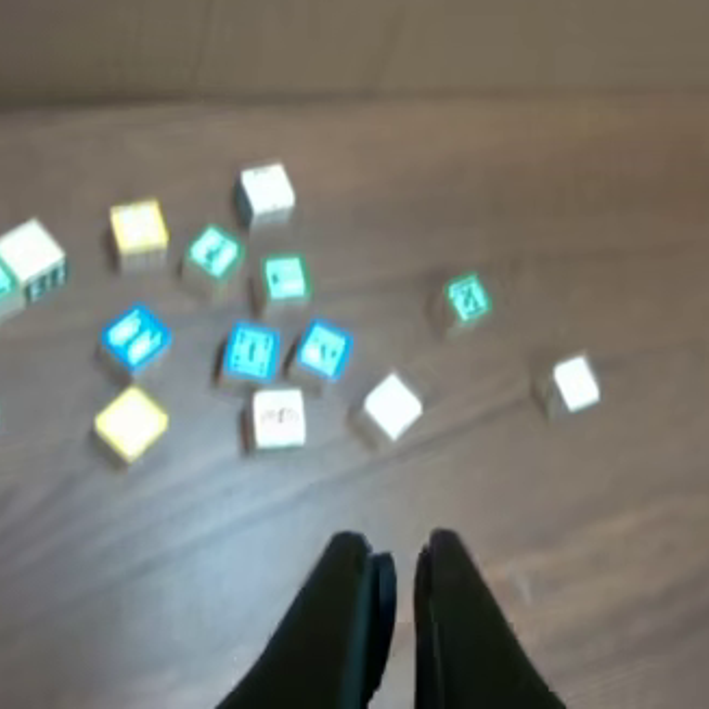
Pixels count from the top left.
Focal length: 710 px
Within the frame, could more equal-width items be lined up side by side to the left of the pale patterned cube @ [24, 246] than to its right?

no

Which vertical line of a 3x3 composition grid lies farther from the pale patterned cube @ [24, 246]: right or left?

right

